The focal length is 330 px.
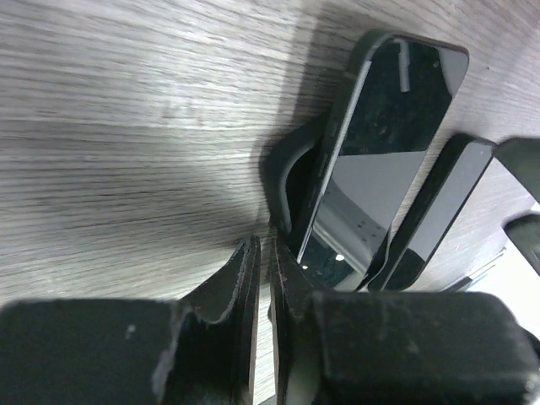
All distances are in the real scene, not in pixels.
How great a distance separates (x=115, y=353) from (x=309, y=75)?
113mm

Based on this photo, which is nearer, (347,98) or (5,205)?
(5,205)

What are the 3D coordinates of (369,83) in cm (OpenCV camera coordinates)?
(3.3, -4.1, 11.2)

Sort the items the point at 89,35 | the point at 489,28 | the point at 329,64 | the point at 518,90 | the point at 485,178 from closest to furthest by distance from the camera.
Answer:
the point at 89,35 < the point at 329,64 < the point at 489,28 < the point at 518,90 < the point at 485,178

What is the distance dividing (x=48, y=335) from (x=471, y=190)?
1.049 ft

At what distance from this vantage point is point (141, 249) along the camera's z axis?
116 millimetres

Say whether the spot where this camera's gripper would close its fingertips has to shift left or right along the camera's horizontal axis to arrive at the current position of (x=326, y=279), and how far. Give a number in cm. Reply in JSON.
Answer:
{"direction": "right", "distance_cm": 3.3}

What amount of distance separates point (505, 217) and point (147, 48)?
60.2 centimetres

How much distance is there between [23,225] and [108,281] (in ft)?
0.12

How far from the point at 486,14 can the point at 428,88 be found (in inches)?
3.40

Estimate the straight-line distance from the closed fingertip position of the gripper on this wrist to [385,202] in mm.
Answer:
67

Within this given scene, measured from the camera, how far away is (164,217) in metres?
0.11

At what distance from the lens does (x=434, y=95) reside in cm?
13.6

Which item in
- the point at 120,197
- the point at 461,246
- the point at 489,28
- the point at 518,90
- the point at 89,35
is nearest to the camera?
the point at 89,35

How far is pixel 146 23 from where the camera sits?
81 millimetres

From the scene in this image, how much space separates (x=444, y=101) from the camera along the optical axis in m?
0.14

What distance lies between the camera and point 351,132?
0.399 feet

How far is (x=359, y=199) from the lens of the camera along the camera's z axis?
152 millimetres

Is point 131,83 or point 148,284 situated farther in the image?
point 148,284

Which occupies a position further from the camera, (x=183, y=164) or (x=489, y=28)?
(x=489, y=28)

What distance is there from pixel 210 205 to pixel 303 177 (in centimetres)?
3.8

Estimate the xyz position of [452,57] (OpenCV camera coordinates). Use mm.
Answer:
(72, -58, 130)

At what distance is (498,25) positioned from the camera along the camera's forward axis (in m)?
0.19

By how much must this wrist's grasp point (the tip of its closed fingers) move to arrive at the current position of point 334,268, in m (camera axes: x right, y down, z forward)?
(0.037, 0.016, 0.025)

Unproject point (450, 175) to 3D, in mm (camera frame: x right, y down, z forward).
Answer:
(129, -20, 235)

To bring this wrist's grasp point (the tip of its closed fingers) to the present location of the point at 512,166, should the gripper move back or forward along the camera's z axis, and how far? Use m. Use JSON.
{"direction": "forward", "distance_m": 0.039}

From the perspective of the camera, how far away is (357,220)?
0.16 meters
